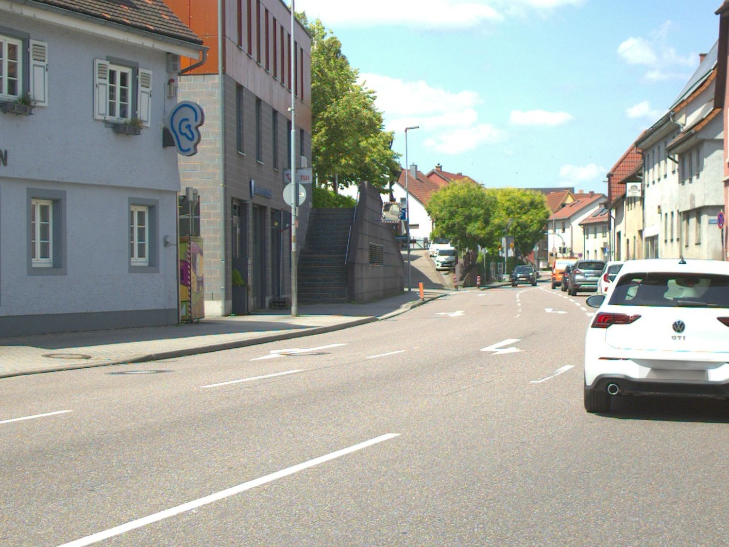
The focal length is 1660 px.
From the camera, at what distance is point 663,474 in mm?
11522

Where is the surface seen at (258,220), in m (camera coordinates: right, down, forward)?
(-2.89, -1.42, 45.09)

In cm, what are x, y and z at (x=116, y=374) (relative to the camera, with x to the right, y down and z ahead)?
(-329, 133, 2213)

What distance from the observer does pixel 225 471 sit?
1154 cm

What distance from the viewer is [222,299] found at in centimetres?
4146

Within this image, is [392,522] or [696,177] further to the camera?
[696,177]

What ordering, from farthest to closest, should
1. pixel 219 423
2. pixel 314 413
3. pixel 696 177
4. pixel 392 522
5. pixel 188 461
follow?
pixel 696 177, pixel 314 413, pixel 219 423, pixel 188 461, pixel 392 522

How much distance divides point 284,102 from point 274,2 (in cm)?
308

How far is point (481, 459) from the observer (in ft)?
40.5

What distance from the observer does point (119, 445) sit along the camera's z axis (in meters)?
13.0

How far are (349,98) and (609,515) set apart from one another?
58.5m

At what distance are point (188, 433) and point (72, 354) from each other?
40.3 feet

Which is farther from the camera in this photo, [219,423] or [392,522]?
[219,423]

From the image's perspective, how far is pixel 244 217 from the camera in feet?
137

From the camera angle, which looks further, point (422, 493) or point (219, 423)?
point (219, 423)

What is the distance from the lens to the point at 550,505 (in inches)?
401

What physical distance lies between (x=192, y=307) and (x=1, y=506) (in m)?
24.6

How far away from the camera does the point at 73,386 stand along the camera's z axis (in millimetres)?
20122

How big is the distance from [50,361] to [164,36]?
941 centimetres

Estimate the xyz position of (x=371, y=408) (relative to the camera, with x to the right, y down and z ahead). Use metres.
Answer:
(0.07, 1.31, 16.25)

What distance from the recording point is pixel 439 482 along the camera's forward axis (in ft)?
36.6

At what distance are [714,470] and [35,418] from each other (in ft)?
22.4

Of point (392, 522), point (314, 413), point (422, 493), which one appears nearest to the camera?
point (392, 522)
